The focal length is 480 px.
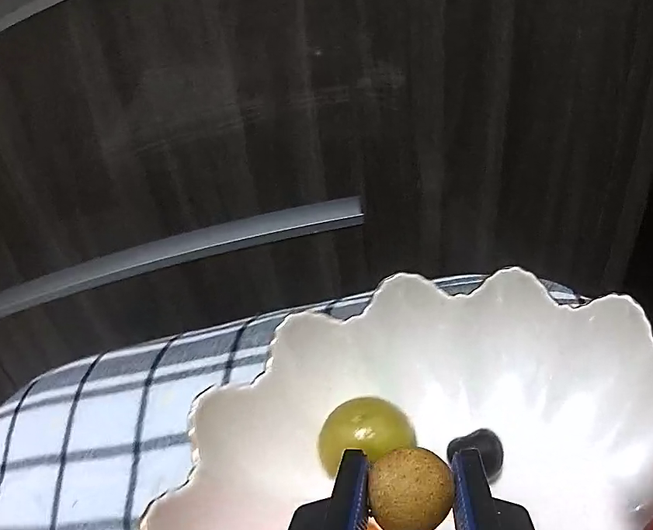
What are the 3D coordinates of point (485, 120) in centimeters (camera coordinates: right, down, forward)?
(17.8, -17.4, 51.9)

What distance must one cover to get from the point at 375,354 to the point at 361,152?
32.9cm

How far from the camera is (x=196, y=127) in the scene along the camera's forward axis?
1.591 ft

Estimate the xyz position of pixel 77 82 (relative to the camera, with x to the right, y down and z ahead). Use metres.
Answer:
(-0.264, -0.197, 0.426)

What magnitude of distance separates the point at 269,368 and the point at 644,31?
58.4 cm

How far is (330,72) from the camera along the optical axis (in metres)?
0.47

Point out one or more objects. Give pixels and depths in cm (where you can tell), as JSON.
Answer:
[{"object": "grey handle", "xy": [167, 258], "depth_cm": 56.6}, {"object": "small dark fruit", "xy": [484, 445]}, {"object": "tan round fruit", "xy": [408, 490], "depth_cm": 9.9}, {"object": "white scalloped bowl", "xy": [571, 358], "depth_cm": 22.9}, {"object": "checked cloth", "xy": [51, 436], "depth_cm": 28.7}, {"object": "green fruit", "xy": [365, 431], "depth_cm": 20.4}]

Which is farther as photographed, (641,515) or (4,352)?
(4,352)

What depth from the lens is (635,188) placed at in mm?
576

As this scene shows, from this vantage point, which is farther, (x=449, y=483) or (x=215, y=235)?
(x=215, y=235)

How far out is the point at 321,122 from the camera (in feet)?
1.66

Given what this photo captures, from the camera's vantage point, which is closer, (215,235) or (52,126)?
(52,126)

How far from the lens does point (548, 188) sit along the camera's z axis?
1.926 feet

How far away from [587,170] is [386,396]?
1.629ft

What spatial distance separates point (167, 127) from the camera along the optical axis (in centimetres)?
47.9

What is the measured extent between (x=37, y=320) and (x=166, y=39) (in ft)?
1.34

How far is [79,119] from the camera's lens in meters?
0.45

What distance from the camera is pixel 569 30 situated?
0.45 m
